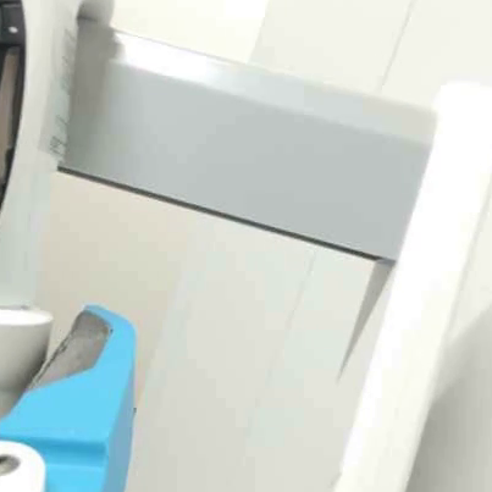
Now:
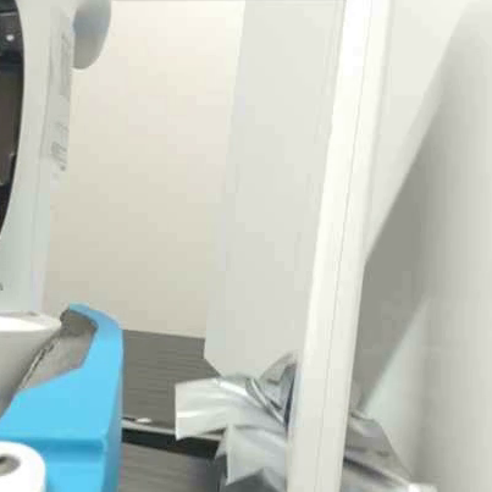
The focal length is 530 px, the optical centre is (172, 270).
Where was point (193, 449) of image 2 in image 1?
out of view
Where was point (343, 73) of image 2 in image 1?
[371, 398]
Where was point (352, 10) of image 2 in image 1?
[396, 314]
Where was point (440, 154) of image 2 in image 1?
[447, 439]
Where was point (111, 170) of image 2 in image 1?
[53, 192]
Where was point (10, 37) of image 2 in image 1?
moved
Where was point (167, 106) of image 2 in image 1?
hidden
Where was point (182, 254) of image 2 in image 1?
[115, 296]
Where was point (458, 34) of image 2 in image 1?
out of view
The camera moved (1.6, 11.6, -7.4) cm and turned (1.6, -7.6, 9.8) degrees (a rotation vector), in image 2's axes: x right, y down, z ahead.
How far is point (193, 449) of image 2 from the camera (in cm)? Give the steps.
Same point in image 1: out of view, so can't triangulate
Depth ~ 46.9 cm
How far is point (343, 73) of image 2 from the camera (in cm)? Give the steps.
Same point in image 1: (371, 398)
Lens distortion: small
Corrected for the turn = (371, 398) rotated by (-1.6, 7.6, -9.8) degrees = (479, 378)
Disparity in y = 378 - 73 = 305 px
Pixels from centre = 378 - 270 = 108 px
Depth = (focal length * move down - pixels from centre * move ahead) / disparity = (530 * 11.6 - 108 * (-7.4)) / 305 = (6148 - (-799.2)) / 305 = 6947.2 / 305 = 22.8 cm
